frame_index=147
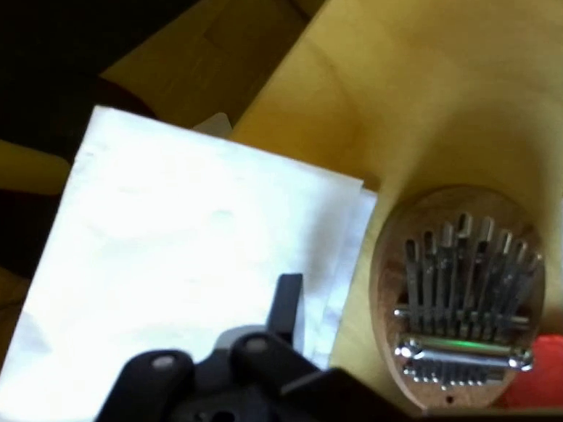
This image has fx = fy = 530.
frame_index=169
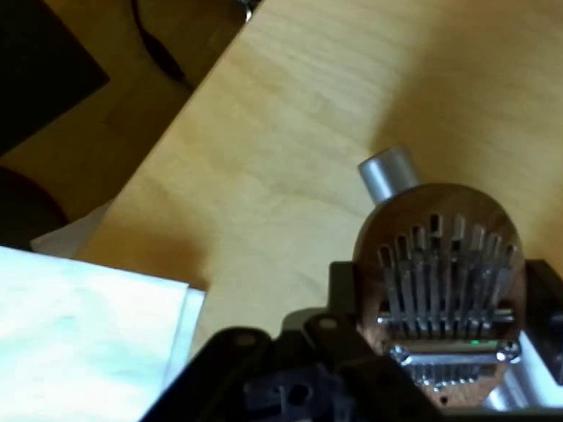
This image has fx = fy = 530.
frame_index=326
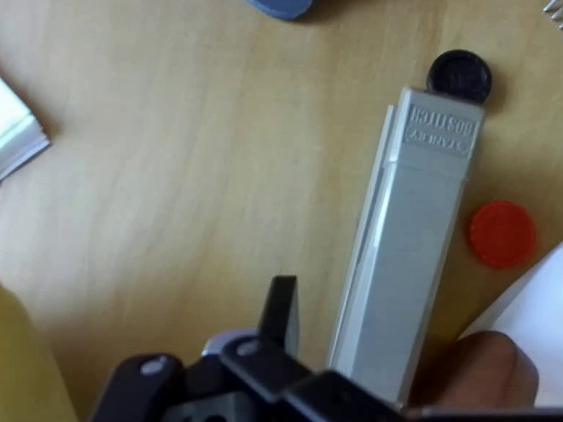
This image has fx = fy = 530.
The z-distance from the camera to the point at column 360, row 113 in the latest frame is 26.4 cm.
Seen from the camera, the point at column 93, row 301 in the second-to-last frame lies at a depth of 20.7 cm.
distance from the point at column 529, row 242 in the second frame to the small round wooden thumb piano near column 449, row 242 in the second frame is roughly 10.7 cm
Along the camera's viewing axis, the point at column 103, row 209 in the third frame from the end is 16.9 cm out.
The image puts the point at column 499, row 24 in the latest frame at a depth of 26.8 cm.
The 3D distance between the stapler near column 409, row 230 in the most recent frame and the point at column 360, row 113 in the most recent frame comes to 9.5 cm.
